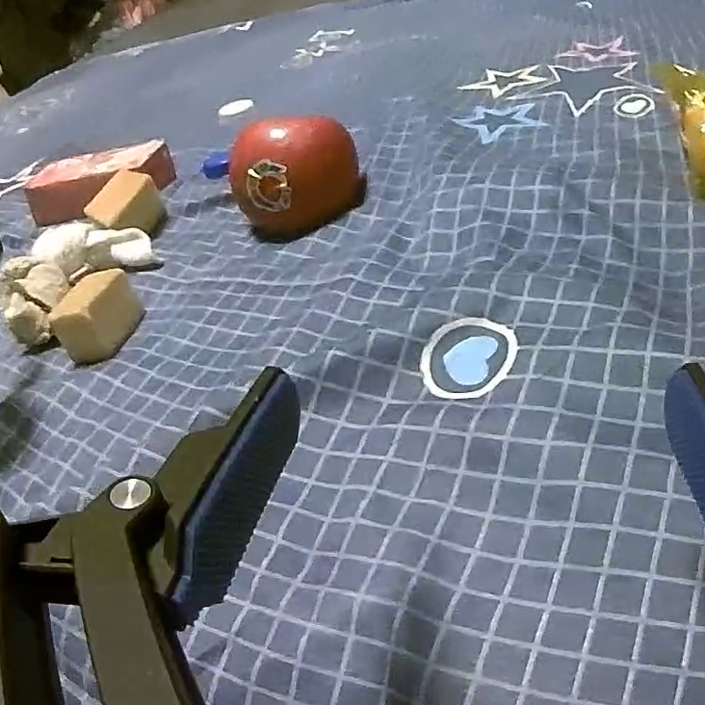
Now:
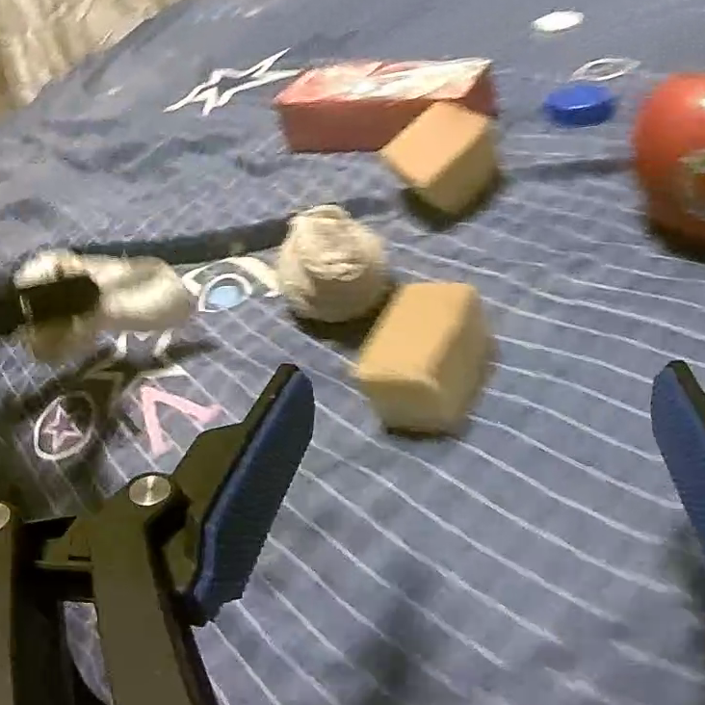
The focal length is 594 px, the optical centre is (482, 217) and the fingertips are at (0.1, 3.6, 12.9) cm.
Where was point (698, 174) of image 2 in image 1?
[257, 180]
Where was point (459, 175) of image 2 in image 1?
[132, 217]
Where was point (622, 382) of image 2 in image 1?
[210, 314]
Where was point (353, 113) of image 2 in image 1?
[76, 189]
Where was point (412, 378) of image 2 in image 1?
[75, 315]
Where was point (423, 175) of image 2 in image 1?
[107, 220]
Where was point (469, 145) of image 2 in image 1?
[136, 194]
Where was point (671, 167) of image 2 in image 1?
[244, 179]
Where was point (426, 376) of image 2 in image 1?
[85, 315]
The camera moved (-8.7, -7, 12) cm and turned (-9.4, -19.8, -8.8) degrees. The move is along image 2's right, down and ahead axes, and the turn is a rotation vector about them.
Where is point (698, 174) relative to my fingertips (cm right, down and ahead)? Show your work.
Same point in image 1: (257, 180)
Lens distortion: too large to triangulate
Estimated depth ~ 21.2 cm
Right of the camera ~ 8.1 cm
Down from the camera ~ -1.6 cm
From the fingertips = (right, down, depth) - fingertips = (8.1, -1.6, 21.2) - (0.1, 3.6, 12.9) = (8.0, -5.2, 8.3) cm
Between the fingers? no
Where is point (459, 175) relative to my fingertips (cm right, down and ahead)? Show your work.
Same point in image 1: (132, 217)
Lens distortion: too large to triangulate
Estimated depth ~ 28.0 cm
Right of the camera = (x - centre x) * depth / focal length = (459 - 482) * 28.0 / 594 = -1.1 cm
Down from the camera = (y - centre y) * depth / focal length = (175 - 217) * 28.0 / 594 = -2.0 cm
From the fingertips = (right, down, depth) - fingertips = (-1.1, -2.0, 28.0) - (0.1, 3.6, 12.9) = (-1.2, -5.6, 15.1) cm
Between the fingers? no
